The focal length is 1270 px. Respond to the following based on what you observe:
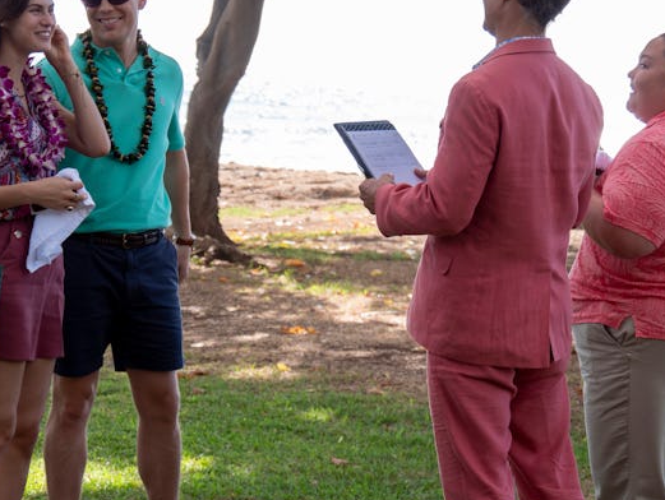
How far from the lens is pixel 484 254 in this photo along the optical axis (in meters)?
3.65

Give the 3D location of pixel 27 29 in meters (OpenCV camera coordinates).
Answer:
(-0.99, -0.72, 4.11)

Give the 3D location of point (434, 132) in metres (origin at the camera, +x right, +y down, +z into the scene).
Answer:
(3.48, -4.02, 43.38)

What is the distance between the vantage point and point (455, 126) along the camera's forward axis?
11.6 feet

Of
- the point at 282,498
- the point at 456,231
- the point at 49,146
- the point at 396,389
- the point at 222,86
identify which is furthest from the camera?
the point at 222,86

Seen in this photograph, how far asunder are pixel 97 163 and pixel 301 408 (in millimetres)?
3522

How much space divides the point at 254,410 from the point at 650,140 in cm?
422

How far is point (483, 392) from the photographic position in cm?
369

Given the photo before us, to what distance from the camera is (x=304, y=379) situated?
8577 millimetres

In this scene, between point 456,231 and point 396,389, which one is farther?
point 396,389

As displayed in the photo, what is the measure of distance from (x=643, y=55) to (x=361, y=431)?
368 centimetres

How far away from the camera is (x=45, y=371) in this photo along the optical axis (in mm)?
4303

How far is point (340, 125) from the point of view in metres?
3.90

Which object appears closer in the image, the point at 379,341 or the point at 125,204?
the point at 125,204

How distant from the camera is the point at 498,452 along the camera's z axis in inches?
146

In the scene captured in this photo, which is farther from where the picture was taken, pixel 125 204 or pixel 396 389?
pixel 396 389

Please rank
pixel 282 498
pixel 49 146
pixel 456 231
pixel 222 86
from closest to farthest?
1. pixel 456 231
2. pixel 49 146
3. pixel 282 498
4. pixel 222 86

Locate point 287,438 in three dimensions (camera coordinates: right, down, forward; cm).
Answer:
(-25, 105, 705)

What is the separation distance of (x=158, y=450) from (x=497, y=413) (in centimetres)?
158

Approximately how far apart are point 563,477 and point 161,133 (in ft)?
6.33

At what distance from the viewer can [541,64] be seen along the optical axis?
3627 millimetres

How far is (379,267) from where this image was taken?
517 inches

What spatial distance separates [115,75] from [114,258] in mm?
681
